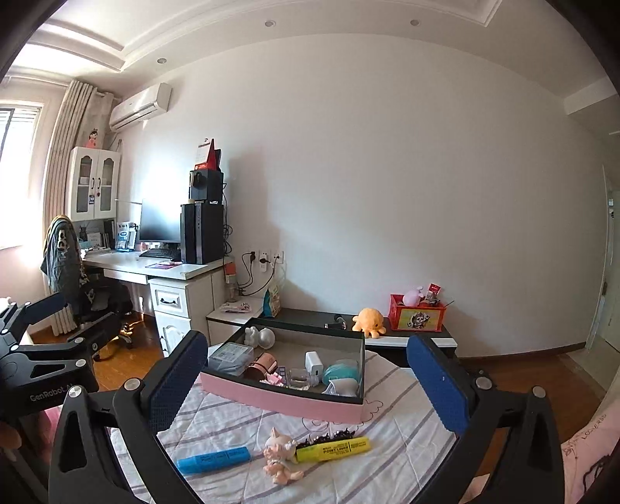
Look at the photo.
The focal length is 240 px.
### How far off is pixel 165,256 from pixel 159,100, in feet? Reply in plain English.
approx 5 ft

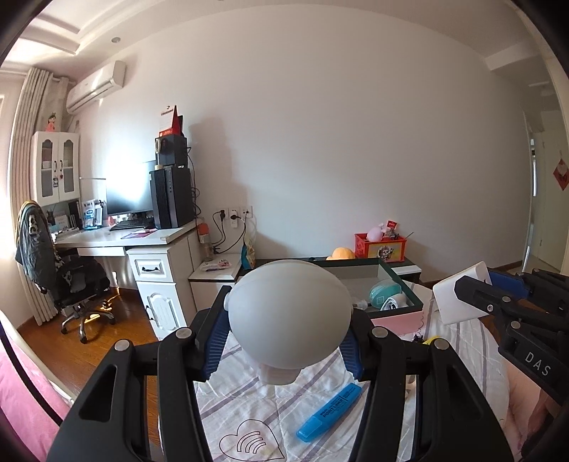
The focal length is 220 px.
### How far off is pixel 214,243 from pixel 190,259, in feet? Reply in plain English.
approx 1 ft

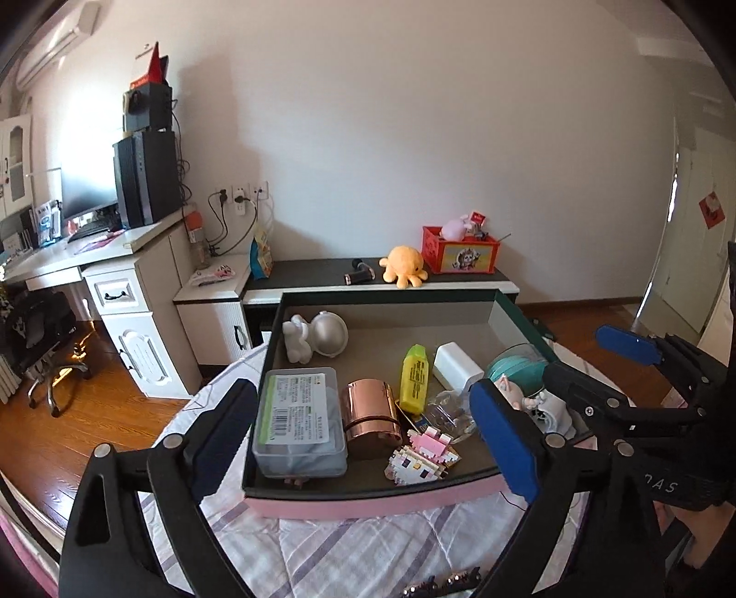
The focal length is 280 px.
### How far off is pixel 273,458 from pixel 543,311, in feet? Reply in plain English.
approx 7 ft

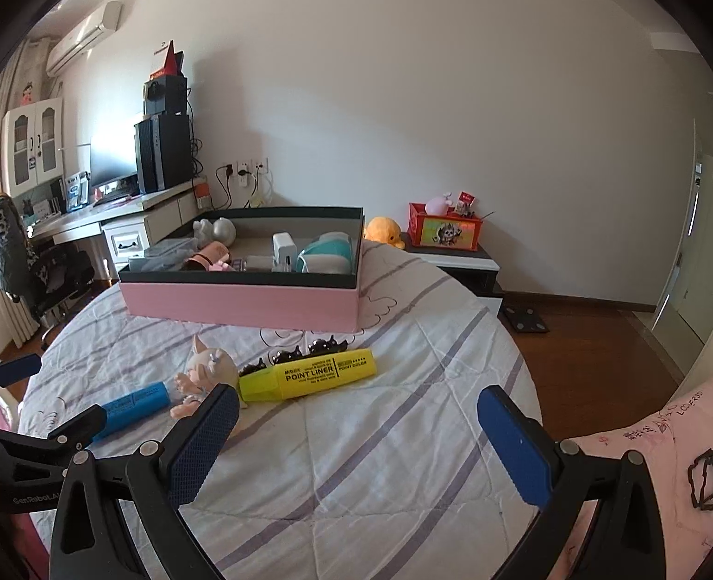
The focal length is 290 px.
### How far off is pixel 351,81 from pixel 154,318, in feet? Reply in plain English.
approx 4 ft

